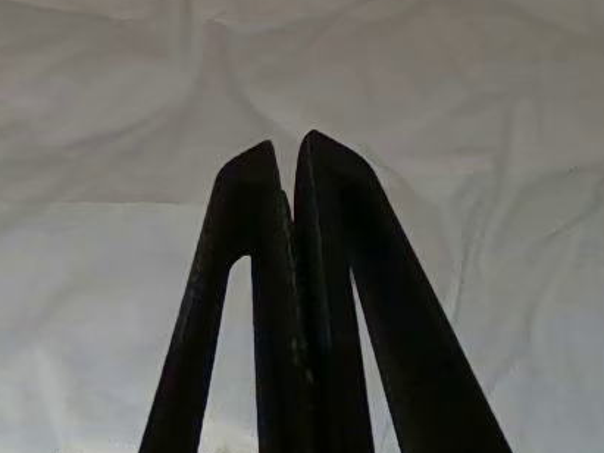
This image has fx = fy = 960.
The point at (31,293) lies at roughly 43 cm from the camera.
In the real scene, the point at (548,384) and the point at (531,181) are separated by 12 cm, point to point.
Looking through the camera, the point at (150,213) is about 47 cm away.
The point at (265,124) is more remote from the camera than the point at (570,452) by 11 cm.
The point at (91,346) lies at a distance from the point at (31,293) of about 4 cm.
